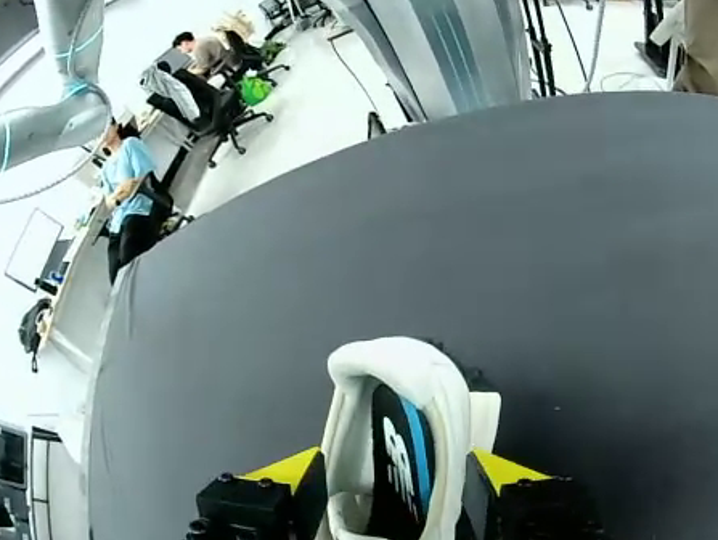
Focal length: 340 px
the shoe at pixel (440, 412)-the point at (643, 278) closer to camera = the shoe at pixel (440, 412)
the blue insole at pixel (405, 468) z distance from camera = 143 mm
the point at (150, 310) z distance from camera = 531 mm
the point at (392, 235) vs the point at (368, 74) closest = the point at (392, 235)
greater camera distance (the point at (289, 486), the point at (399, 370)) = the point at (399, 370)
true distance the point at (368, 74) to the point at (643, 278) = 2510 mm
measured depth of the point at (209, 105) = 2252 mm
